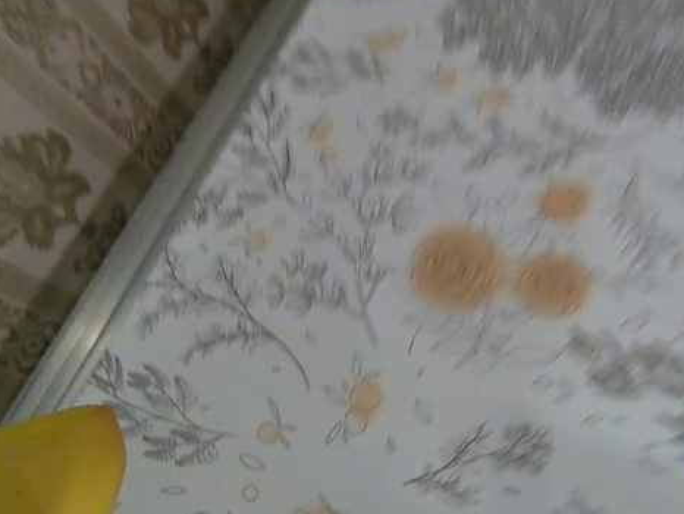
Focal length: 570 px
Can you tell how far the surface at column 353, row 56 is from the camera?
roughly 31.4 centimetres
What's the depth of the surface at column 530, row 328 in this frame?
roughly 22.4 centimetres
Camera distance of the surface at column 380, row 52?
roughly 30.9 centimetres
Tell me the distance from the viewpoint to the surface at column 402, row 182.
roughly 27.0 centimetres
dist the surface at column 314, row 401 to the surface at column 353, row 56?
roughly 18.7 centimetres
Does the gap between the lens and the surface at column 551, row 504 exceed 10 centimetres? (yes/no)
yes
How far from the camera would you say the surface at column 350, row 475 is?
roughly 22.4 centimetres
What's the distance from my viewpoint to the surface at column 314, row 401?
roughly 24.0 centimetres
